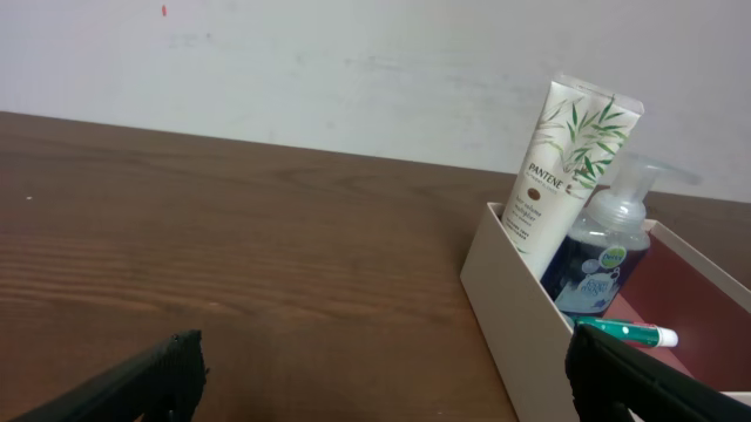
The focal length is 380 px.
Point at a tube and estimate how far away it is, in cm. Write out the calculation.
Location: (588, 118)
Endpoints: (514, 243), (602, 89)
Size in pixels = sqrt((602 - 514)^2 + (243 - 89)^2) = 177 px
True size ≈ 12.9 cm
Distance from the camera = focal length * true size / size in pixels = 380 * 12.9 / 177 = 27.7 cm
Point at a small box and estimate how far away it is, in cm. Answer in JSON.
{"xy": [682, 294], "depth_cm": 34.8}
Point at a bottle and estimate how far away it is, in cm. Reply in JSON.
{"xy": [603, 247], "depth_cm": 31.7}
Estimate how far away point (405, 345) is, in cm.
31.2
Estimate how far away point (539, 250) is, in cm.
30.6
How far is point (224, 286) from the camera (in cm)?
33.1
